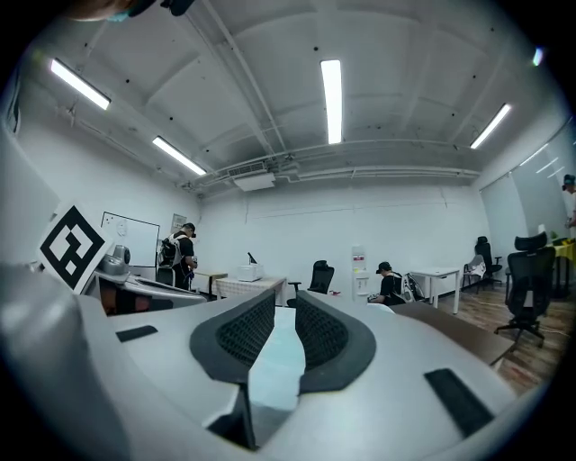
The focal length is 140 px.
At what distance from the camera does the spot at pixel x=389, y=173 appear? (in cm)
204.2 cm
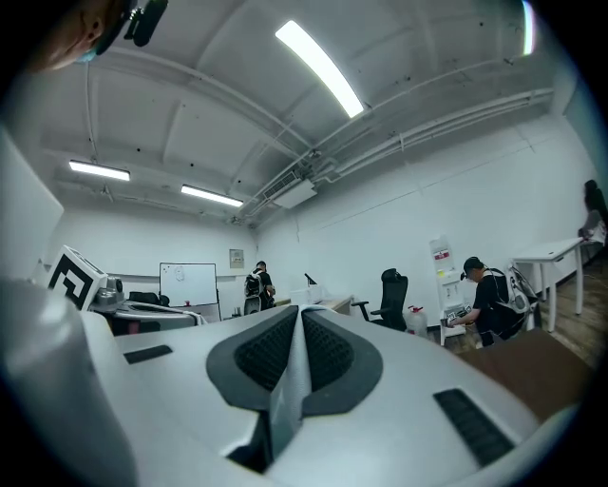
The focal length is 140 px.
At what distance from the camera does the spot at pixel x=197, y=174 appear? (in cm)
215.7 cm
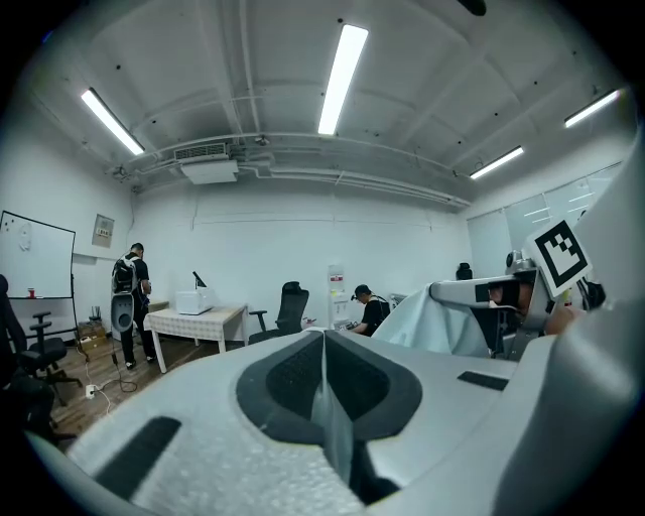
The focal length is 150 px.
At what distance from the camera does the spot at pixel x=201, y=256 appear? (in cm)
200.1 cm
